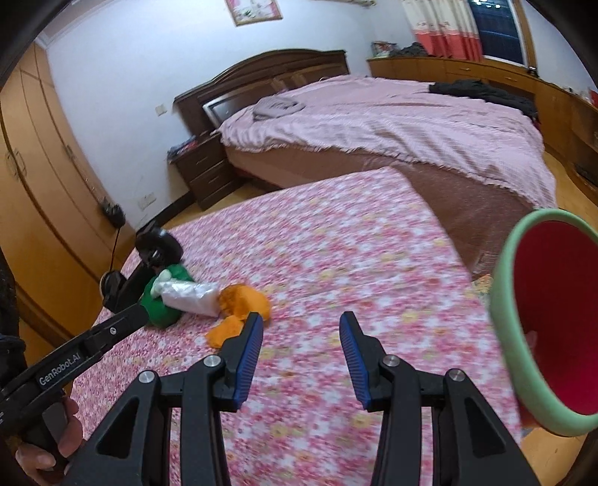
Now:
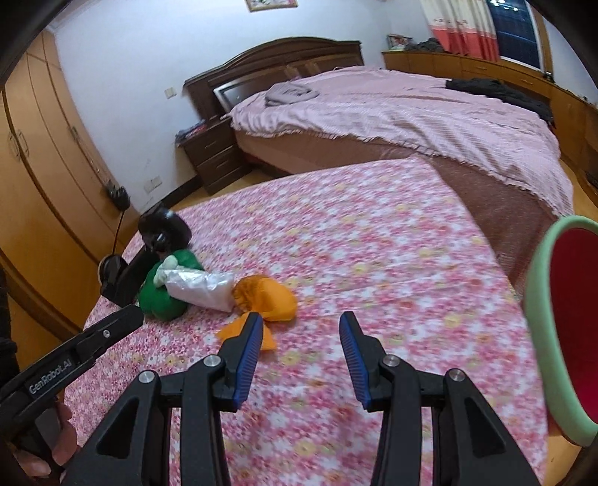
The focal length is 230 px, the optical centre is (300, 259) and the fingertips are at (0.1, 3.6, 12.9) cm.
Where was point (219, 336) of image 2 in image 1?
[207, 338]
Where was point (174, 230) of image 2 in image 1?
[167, 247]
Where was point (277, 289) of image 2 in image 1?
[254, 295]
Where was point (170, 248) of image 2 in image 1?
[164, 263]
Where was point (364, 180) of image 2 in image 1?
[337, 194]
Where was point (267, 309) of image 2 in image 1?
[245, 312]
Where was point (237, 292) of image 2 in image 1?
[221, 299]
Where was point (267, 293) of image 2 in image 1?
[244, 299]
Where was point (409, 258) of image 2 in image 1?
[371, 263]
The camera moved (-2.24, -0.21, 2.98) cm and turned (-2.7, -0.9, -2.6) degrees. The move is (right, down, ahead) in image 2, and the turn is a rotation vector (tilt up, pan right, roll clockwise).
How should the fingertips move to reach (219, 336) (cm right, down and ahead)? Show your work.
Match in image 1: (207, 338)
Lens distortion: too large to triangulate
Estimated depth: about 17.7 cm
Right of the camera: about -6.8 cm
Down from the camera: about 6.5 cm
From the fingertips = (right, down, depth) - fingertips = (-6.8, 6.5, 17.7) - (0.1, 3.6, 12.9) = (-6.9, 2.9, 4.8) cm
Would closing now pinch that exact spot? no
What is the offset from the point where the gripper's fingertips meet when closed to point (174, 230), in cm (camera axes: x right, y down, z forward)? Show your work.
Match in image 1: (167, 247)
Lens distortion: too large to triangulate
Estimated depth: about 26.2 cm
Right of the camera: about -16.1 cm
Down from the camera: about -3.8 cm
From the fingertips = (right, down, depth) - fingertips = (-16.1, -3.8, 26.2) - (0.1, 3.6, 12.9) = (-16.2, -7.4, 13.3) cm
Would closing now pinch that exact spot? no
